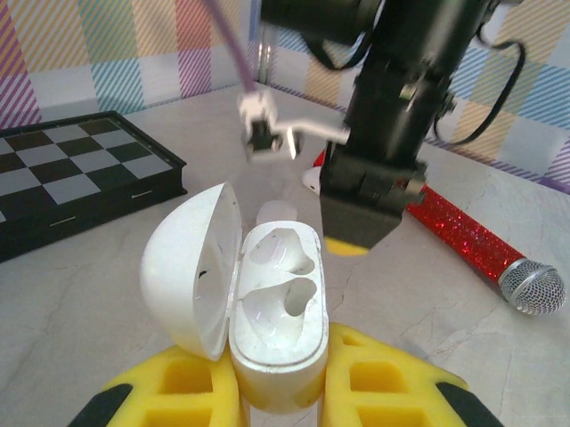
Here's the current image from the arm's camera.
Relative to the camera, the charging case at x=215, y=288 sits at a depth of 0.07 m.
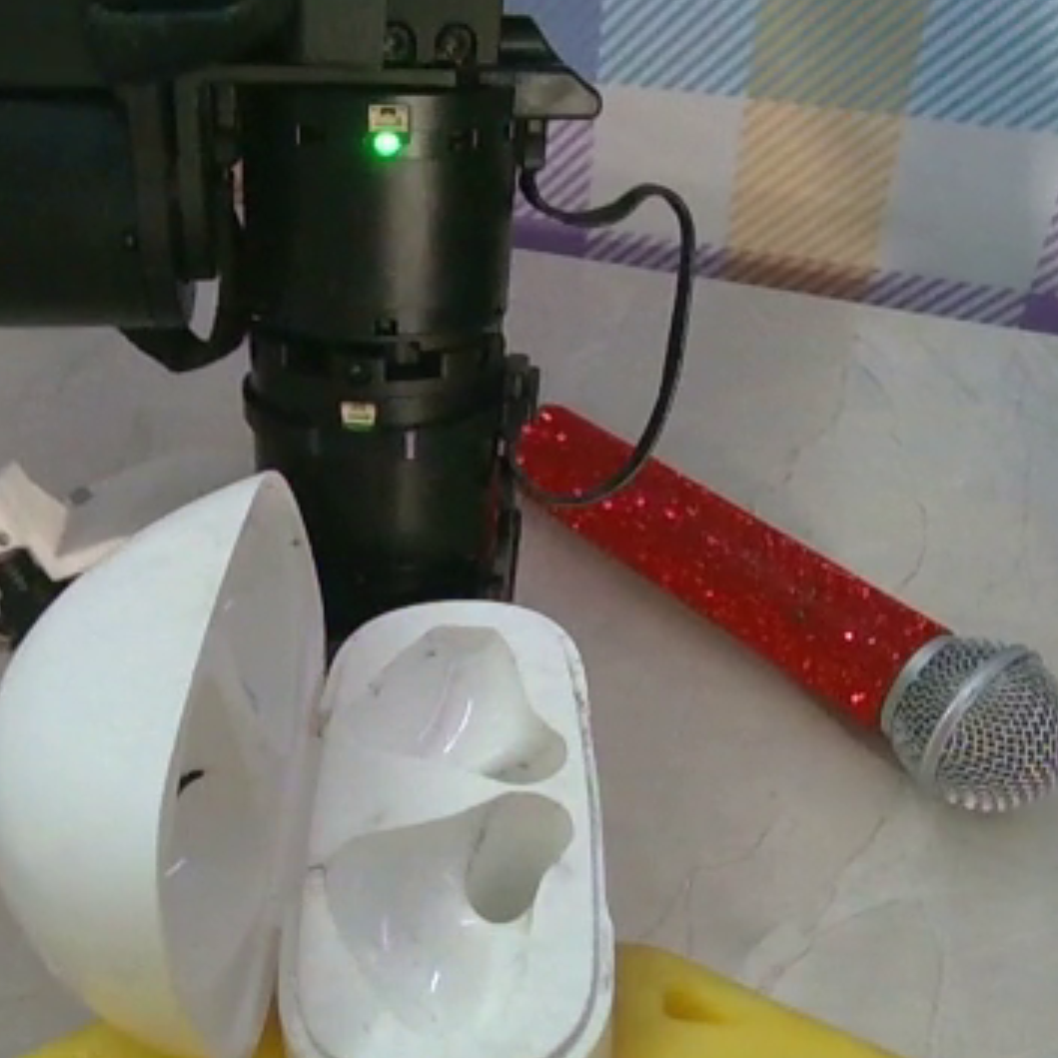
Relative to the camera, the charging case at x=232, y=831 sits at a depth of 0.07 m.
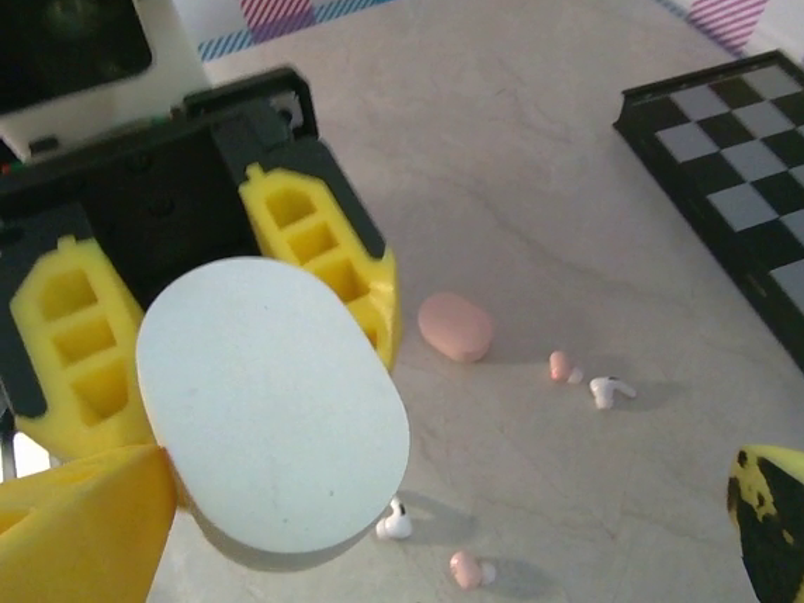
Relative to the camera, the white stemmed earbud at x=395, y=526 sits at a depth of 0.34 m.
